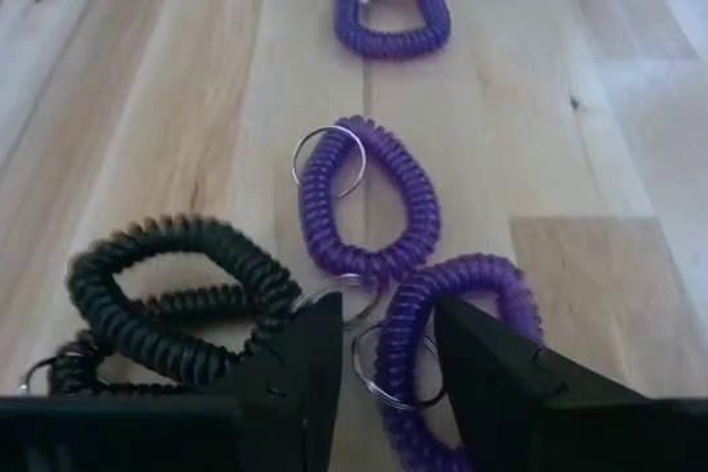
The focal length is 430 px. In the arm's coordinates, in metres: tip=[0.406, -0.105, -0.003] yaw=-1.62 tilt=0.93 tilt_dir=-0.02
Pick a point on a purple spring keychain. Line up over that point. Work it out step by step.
Purple spring keychain: at (404, 324)
Where the gripper would land: (392, 314)
Error right in the image ≈ 0.003 m
Error up in the image ≈ -0.004 m
Image right, in the arm's axes = (cos(yaw), sin(yaw)) = (cos(-1.62), sin(-1.62)) = (-0.049, -0.999)
Image up, in the arm's axes = (-sin(yaw), cos(yaw)) = (0.999, -0.049)
Move = error right * image right + error up * image up = 0.003 * (-0.049, -0.999) + (-0.004) * (0.999, -0.049) = (-0.004, -0.003) m
Goal = tip + move = (0.406, -0.105) + (-0.004, -0.003) = (0.402, -0.108) m
Distance to move = sqrt((-0.004)^2 + (-0.003)^2) = 0.005 m
Lined up before the move (within 0.02 m)? 0.005 < 0.02, so yes
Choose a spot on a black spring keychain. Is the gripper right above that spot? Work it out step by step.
Black spring keychain: at (173, 302)
Where the gripper would land: (392, 314)
Error right in the image ≈ -0.055 m
Error up in the image ≈ 0.001 m
Image right, in the arm's axes = (cos(yaw), sin(yaw)) = (cos(-1.62), sin(-1.62)) = (-0.049, -0.999)
Image up, in the arm's axes = (-sin(yaw), cos(yaw)) = (0.999, -0.049)
Move = error right * image right + error up * image up = -0.055 * (-0.049, -0.999) + 0.001 * (0.999, -0.049) = (0.004, 0.055) m
Goal = tip + move = (0.406, -0.105) + (0.004, 0.055) = (0.410, -0.050) m
Distance to move = sqrt(0.004^2 + 0.055^2) = 0.055 m
Lined up (within 0.02 m)? 0.055 >= 0.02, so no
